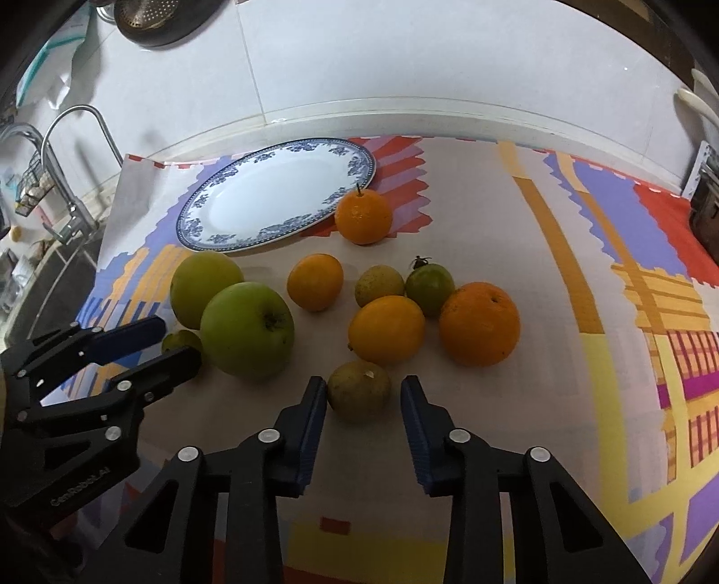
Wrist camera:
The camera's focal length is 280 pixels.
Quick one: depth of the spot at column 299, row 489?
Options: 6.4 cm | 3.0 cm | 4.4 cm
6.4 cm

Judge whether the dull yellow-brown fruit seen at column 358, row 390 lies more than 7.5 cm away from the camera.
Options: No | Yes
Yes

how far away is the spot at column 168, row 113 from the camera in this shot
Options: 27.6 cm | 59.6 cm | 87.7 cm | 40.5 cm
27.6 cm

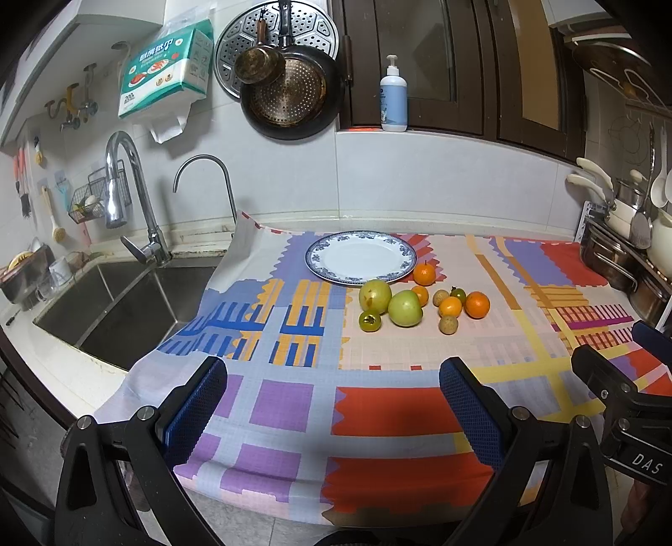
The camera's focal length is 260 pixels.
Quick one: depth of the small green tomato seen at column 368, row 320?
Options: 23.4 cm | 48.9 cm | 33.8 cm
33.8 cm

Judge whether the small brown round fruit seen at column 448, row 324 lies more than 18 cm away from the camera.
Options: Yes | No
Yes

how far away is the green apple-like fruit seen at column 404, row 309 from the camera in this shot
Options: 32.7 cm | 15.2 cm
32.7 cm

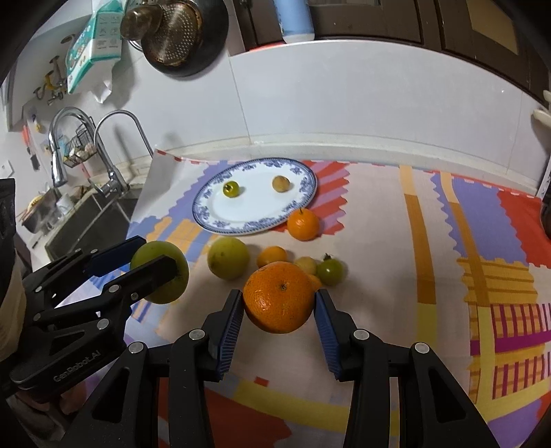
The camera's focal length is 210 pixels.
Quick one: depth of the mandarin seen at column 303, row 224?
Options: 15.2 cm | 9.1 cm | 25.3 cm
25.3 cm

Judge whether the green tomato seen at column 330, row 270 lies more than 15 cm away from the camera.
Options: Yes | No
Yes

how far away is the spot at column 351, row 129 from the camera in this shot
Options: 34.2 cm | 62.8 cm
34.2 cm

